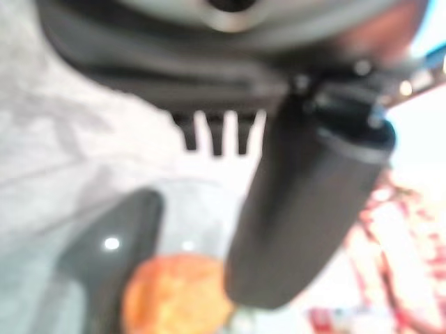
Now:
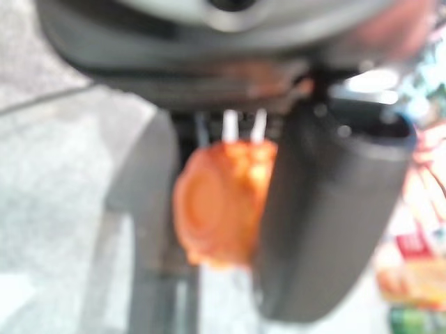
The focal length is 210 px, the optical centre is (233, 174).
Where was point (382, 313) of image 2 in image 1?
out of view
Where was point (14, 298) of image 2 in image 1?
out of view
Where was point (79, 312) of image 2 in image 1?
out of view
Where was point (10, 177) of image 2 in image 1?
out of view
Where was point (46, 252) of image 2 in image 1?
out of view
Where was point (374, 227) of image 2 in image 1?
on the gripper
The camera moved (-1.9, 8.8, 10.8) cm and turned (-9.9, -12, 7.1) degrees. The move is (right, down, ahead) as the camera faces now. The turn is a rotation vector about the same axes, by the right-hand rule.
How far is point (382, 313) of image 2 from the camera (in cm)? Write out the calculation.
Match in image 1: out of view, so can't triangulate
Estimated depth ~ 32.2 cm
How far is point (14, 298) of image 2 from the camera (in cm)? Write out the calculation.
Match in image 1: out of view, so can't triangulate
Estimated depth ~ 11.2 cm
